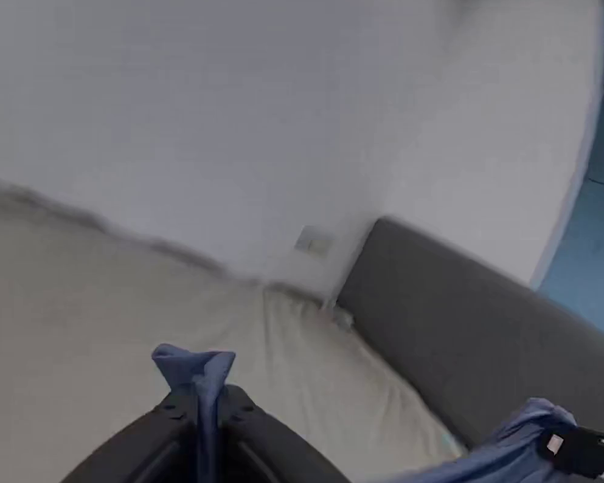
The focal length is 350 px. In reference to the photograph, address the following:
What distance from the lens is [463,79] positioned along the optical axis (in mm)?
1444

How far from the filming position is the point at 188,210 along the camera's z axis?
4.350ft

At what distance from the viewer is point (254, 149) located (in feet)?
4.46

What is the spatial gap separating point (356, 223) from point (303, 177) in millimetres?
374

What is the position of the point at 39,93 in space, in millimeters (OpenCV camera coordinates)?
(-924, -563, 928)

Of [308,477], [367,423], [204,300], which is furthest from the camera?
[204,300]

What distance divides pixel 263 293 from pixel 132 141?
798 millimetres

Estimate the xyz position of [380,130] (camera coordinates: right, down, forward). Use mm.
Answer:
(386, -514, 1577)

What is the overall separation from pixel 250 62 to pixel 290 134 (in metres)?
0.34

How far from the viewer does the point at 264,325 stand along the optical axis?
1125 millimetres

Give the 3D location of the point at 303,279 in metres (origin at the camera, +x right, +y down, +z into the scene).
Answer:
(0.011, 0.179, 1.660)

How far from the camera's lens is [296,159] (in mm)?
1449

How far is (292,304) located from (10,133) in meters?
1.34

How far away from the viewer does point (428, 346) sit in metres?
1.19

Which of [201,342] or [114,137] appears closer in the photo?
[201,342]

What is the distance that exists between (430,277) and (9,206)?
1.61m

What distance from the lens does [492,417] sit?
34.75 inches

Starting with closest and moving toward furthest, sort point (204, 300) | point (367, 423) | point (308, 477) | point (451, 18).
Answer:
point (308, 477) → point (367, 423) → point (204, 300) → point (451, 18)

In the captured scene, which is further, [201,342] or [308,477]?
[201,342]

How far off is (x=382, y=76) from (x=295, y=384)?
1355mm

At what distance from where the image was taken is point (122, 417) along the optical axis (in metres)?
0.48

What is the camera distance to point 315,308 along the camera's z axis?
1.54m

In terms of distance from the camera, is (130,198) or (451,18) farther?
(451,18)
